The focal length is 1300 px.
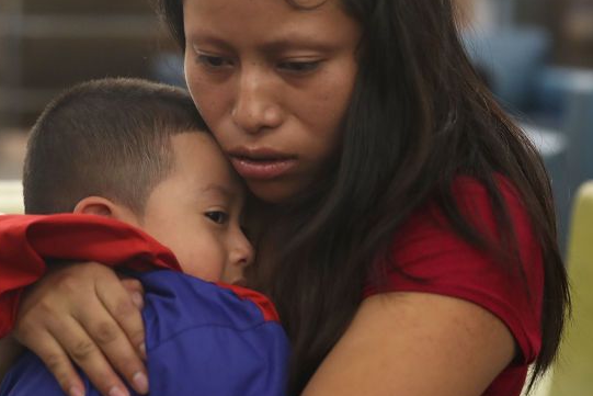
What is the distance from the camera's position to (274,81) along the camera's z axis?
1007 mm

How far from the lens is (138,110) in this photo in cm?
109

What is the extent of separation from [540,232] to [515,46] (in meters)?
6.10

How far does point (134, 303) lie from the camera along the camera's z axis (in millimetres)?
964

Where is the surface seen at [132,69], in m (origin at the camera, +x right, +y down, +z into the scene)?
(-1.07, -0.84, 8.45)

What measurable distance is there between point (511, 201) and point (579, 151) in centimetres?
297

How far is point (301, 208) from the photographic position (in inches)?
42.0

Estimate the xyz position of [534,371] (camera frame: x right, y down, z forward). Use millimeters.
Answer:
(204, 149, 1122)

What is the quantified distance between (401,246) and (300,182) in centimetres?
13

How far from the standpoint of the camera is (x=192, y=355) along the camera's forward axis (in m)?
0.93

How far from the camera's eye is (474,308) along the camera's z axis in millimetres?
931

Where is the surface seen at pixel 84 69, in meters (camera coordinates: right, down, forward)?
(-1.41, -0.85, 8.59)

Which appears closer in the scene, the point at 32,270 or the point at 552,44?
the point at 32,270

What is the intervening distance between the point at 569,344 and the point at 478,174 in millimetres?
867

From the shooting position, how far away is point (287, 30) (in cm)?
98

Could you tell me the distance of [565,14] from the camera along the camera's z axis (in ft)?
25.0

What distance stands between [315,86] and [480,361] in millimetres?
246

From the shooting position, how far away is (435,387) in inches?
35.6

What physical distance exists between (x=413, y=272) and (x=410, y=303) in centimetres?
3

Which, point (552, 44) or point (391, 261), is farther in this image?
point (552, 44)

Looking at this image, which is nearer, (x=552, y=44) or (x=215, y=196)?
(x=215, y=196)
